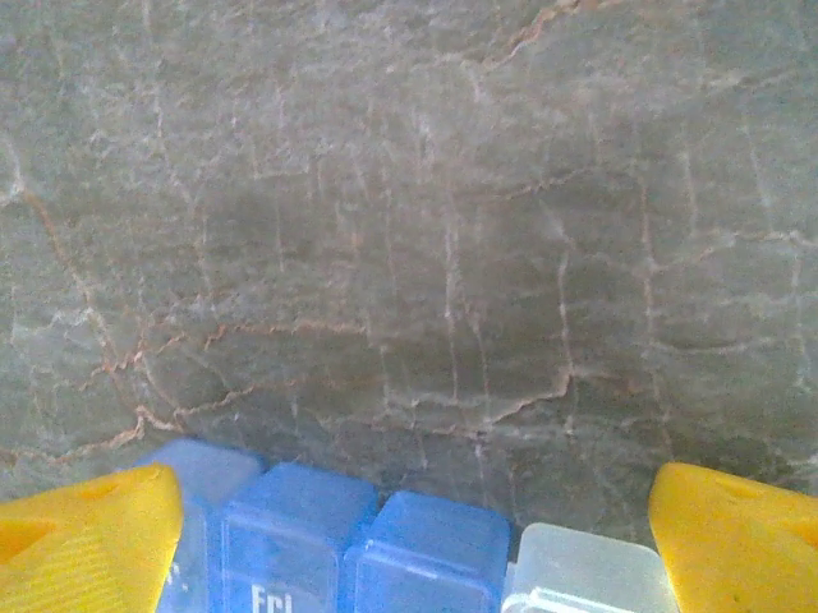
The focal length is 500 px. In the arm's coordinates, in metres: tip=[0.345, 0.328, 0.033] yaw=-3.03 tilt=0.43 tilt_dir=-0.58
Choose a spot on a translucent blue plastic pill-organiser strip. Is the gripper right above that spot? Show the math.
Translucent blue plastic pill-organiser strip: at (288, 537)
Where the gripper would land: (436, 458)
Gap right in the image: about -0.022 m
Gap up in the image: about -0.008 m
Image right, in the arm's axes = (cos(yaw), sin(yaw)) = (cos(-3.03), sin(-3.03)) = (-0.994, -0.111)
Image up, in the arm's axes = (-sin(yaw), cos(yaw)) = (0.111, -0.994)
Move = gap right * image right + gap up * image up = -0.022 * (-0.994, -0.111) + (-0.008) * (0.111, -0.994) = (0.021, 0.010) m
Target = tip + move = (0.345, 0.328) + (0.021, 0.010) = (0.366, 0.338) m
Distance to move = sqrt(0.021^2 + 0.010^2) = 0.023 m
Lined up (within 0.02 m)? 0.023 >= 0.02, so no
